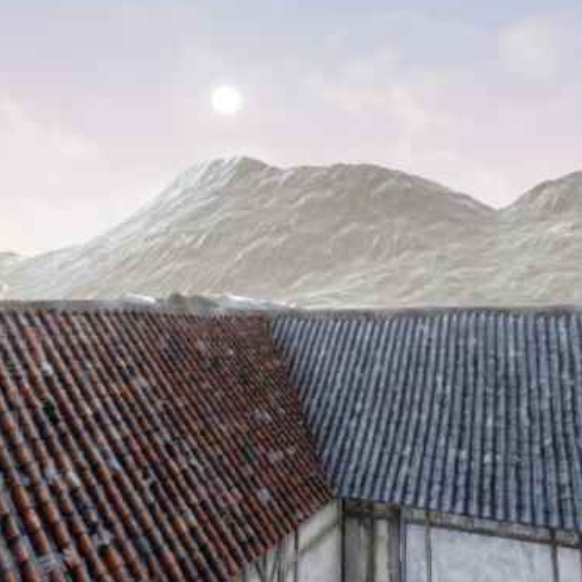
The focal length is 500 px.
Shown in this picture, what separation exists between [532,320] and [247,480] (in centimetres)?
599

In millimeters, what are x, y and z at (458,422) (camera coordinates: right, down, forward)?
(2962, 2227, 8875)

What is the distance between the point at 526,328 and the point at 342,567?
5396mm

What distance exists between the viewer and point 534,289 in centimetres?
6718

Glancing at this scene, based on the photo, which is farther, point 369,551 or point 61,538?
point 369,551

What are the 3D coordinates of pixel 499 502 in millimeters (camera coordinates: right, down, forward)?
(3176, 3110, 7792)

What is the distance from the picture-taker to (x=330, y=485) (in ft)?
29.7

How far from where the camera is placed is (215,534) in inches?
260

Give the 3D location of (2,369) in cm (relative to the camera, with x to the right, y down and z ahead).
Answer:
(-320, 81, 632)

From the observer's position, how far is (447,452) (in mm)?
8658

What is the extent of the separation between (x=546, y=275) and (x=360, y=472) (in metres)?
72.8

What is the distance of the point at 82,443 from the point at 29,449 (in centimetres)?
60

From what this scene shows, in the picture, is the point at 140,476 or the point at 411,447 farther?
the point at 411,447

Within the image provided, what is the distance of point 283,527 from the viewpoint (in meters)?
7.56

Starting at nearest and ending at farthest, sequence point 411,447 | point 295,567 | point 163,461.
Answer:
1. point 163,461
2. point 295,567
3. point 411,447

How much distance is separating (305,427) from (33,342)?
16.5ft

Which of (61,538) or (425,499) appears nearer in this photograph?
(61,538)

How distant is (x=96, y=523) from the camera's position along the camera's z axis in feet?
18.7

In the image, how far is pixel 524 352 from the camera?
9210 mm

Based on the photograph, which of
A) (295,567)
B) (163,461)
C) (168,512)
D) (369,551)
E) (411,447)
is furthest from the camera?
(369,551)

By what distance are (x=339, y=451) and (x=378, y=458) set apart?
74cm

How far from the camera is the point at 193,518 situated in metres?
6.64

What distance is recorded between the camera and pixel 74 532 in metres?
5.52
